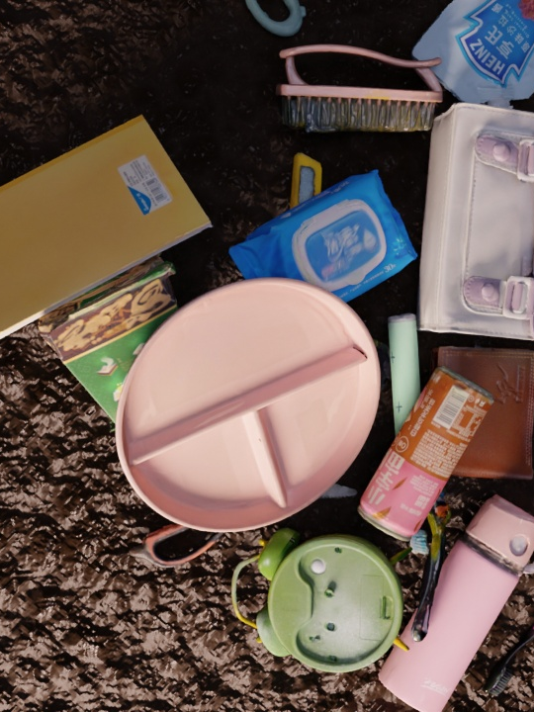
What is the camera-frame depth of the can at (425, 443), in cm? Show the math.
Edge pixels: (470, 381), (382, 531)
Actual size across the line of sight ≈ 15.1 cm
Size in the image = √((470 − 382)² + (531 − 381)²) = 174 px
Focal length ≈ 910 px
Depth = focal length × actual size ÷ size in the image = 910 × 15.1 ÷ 174 = 79.0 cm
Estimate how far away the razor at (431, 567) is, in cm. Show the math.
Edge pixels: (442, 492), (421, 640)
Actual size across the line of sight ≈ 13.3 cm
Size in the image = √((442 − 421)² + (640 − 492)²) = 149 px
Depth = focal length × actual size ÷ size in the image = 910 × 13.3 ÷ 149 = 81.2 cm
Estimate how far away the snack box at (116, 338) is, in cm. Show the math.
Edge pixels: (63, 363), (174, 270)
Actual size across the line of sight ≈ 12.1 cm
Size in the image = √((174 − 63)² + (363 − 270)²) = 145 px
Depth = focal length × actual size ÷ size in the image = 910 × 12.1 ÷ 145 = 75.9 cm
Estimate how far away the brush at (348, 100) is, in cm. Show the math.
Edge pixels: (277, 89), (442, 89)
Actual size across the line of sight ≈ 14.3 cm
Size in the image = 442 − 277 = 165 px
Depth = focal length × actual size ÷ size in the image = 910 × 14.3 ÷ 165 = 78.9 cm
